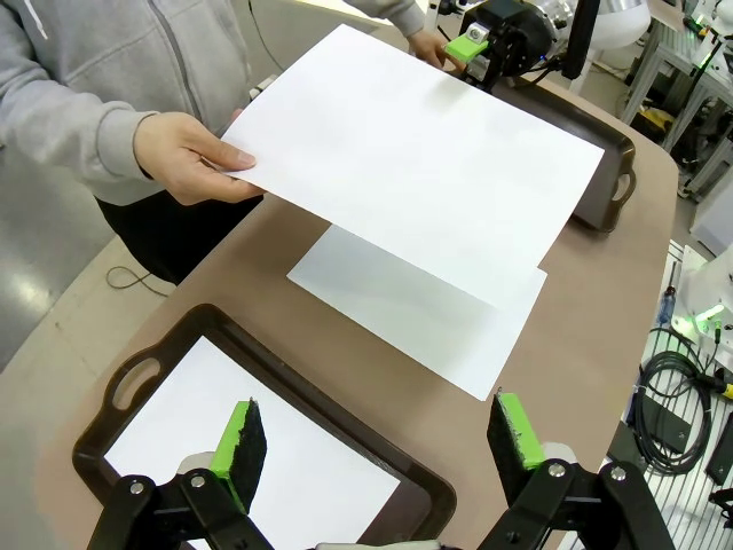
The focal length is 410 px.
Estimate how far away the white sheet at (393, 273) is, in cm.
56.1
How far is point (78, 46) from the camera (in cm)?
33.3
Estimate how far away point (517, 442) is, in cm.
11.0
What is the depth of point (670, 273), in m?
0.747
